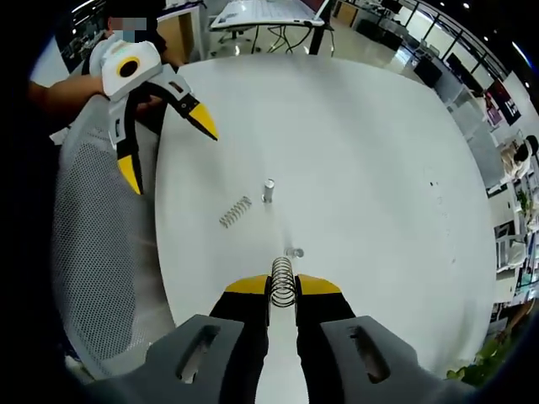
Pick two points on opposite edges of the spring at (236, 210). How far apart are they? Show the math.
Physical span ≈ 5.4 cm
Opposite edges: (222, 225), (249, 199)
Span in the image = √((249 − 222)² + (225 − 199)²) = 37 px
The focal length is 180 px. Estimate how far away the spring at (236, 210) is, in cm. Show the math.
Depth = focal length × physical span ÷ span in the image = 180 × 5.4 ÷ 37 = 26.3 cm
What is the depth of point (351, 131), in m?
0.330
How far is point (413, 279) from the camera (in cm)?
24.2
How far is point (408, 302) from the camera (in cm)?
22.7
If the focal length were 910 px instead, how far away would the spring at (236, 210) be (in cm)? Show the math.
Depth = focal length × physical span ÷ span in the image = 910 × 5.4 ÷ 37 = 132.8 cm
